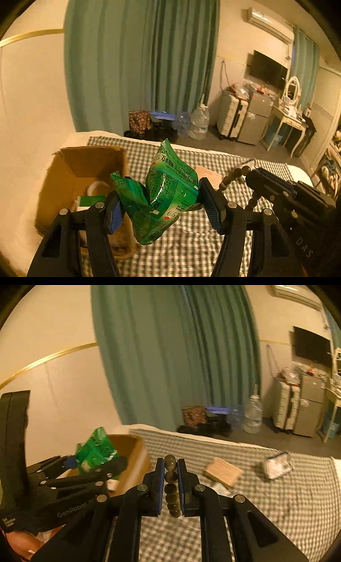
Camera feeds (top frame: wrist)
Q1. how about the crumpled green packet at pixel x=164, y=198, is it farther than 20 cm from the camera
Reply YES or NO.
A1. NO

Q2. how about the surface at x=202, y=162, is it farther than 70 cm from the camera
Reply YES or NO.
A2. NO

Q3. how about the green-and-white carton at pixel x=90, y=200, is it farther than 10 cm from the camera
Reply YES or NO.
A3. YES

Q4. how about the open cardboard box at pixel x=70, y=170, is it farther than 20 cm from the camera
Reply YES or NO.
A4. YES

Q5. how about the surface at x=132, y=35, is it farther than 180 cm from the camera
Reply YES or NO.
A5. NO

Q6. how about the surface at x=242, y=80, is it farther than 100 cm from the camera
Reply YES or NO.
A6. YES

